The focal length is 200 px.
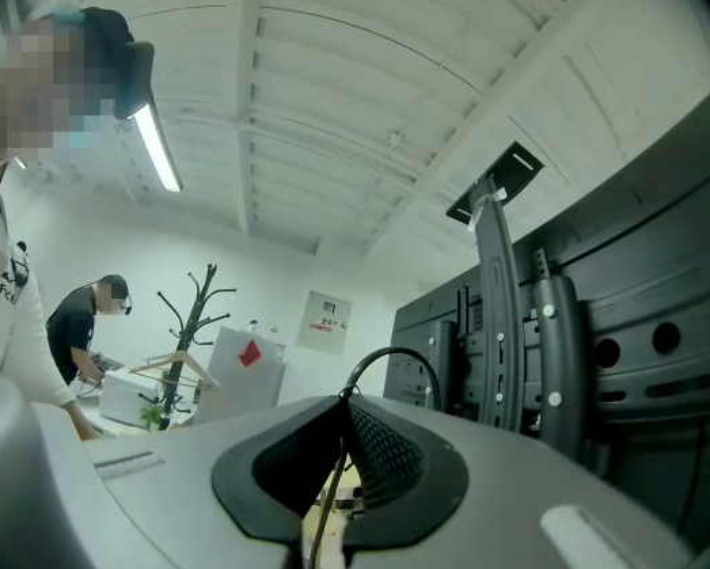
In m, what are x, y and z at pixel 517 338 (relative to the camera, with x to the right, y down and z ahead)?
(0.230, 0.073, 0.240)

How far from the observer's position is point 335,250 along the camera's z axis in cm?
240.5

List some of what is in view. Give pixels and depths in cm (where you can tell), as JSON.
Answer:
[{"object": "person", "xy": [90, 326]}, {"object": "coat rack", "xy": [189, 333], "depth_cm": 76.8}]

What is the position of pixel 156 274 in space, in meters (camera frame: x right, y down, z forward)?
(-2.185, -0.141, 1.699)

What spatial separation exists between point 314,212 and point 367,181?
71.1cm

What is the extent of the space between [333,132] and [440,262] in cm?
197.3

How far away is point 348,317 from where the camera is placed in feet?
7.026

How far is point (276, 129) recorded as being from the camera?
1.302 metres

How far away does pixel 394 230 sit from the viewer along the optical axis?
6.325 ft

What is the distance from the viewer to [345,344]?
202.4 centimetres

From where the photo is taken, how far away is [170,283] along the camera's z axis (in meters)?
1.733

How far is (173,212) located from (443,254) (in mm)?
3478

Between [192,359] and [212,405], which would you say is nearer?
[192,359]

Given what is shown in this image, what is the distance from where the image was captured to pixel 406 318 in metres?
0.800

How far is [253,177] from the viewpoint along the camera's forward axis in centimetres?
174.3

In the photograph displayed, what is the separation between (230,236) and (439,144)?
232.0cm

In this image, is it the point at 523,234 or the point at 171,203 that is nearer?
the point at 523,234

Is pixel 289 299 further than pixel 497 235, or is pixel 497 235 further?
pixel 289 299
